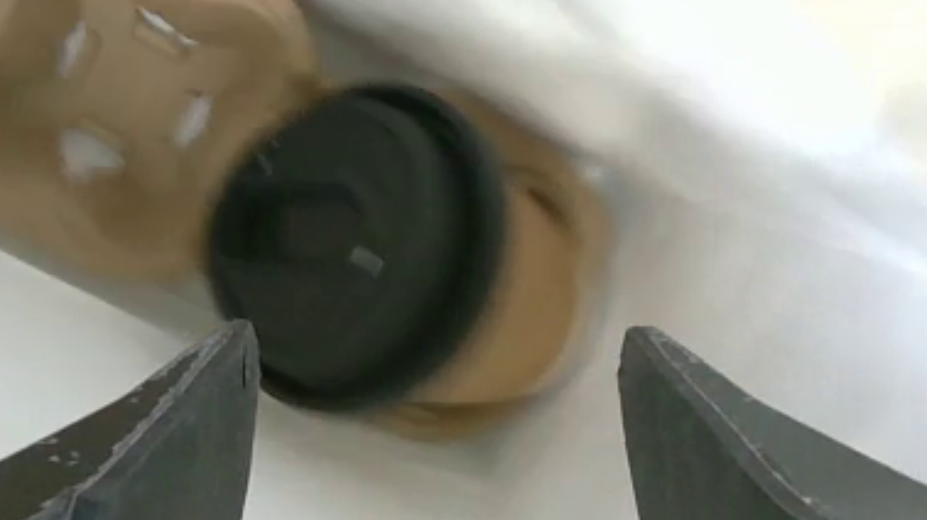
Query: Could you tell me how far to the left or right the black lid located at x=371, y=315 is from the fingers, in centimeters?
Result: left: 1.7 centimeters
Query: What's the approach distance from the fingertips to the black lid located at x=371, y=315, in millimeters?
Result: 56 millimeters
